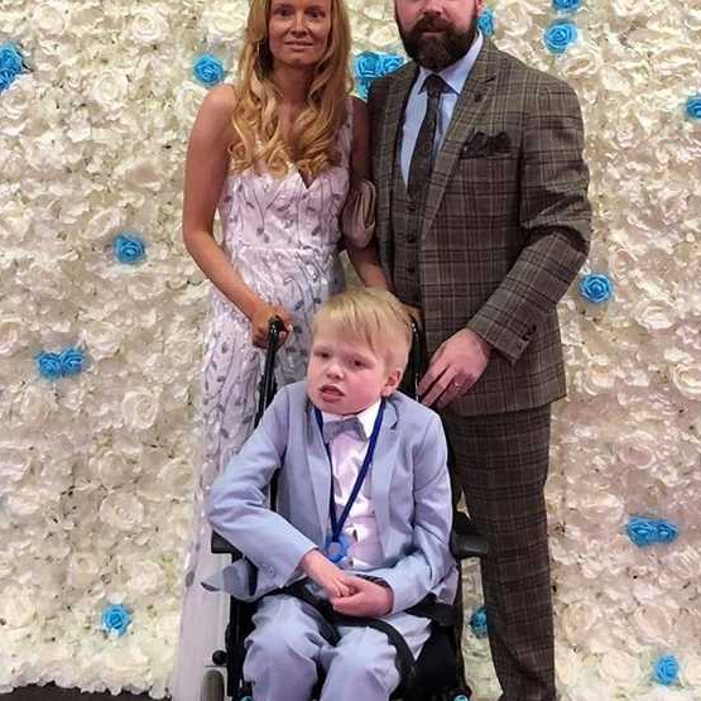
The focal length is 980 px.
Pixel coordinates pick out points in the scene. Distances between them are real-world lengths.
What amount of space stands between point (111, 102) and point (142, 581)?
1.61 meters

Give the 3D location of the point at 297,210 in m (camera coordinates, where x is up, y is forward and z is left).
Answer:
(0.38, 2.61, 0.14)

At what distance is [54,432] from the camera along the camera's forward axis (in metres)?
3.35

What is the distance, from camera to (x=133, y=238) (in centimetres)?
319

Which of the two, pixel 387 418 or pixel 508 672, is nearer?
pixel 387 418

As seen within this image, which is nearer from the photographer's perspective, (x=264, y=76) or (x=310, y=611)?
(x=310, y=611)

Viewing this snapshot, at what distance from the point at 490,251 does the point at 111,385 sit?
56.5 inches

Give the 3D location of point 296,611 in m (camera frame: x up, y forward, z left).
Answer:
(-0.56, 2.09, 0.12)

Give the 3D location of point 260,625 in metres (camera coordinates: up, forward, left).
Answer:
(-0.59, 2.10, 0.19)

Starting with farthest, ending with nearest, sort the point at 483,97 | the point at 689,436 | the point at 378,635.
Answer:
the point at 689,436, the point at 483,97, the point at 378,635

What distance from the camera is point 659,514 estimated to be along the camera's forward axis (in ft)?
10.7

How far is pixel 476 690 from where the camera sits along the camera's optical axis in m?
3.27

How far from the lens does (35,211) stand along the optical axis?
10.5ft

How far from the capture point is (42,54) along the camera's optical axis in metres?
3.10

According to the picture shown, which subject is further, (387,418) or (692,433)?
(692,433)

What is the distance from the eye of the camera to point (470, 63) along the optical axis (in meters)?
2.58

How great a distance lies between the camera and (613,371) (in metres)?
3.16

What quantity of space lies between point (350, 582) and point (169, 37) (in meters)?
1.89

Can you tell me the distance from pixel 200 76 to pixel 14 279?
909 millimetres

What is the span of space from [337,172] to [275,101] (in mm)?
251

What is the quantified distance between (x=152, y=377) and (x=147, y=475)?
0.35 meters

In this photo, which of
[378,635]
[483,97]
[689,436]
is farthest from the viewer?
[689,436]

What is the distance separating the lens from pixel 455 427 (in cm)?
276
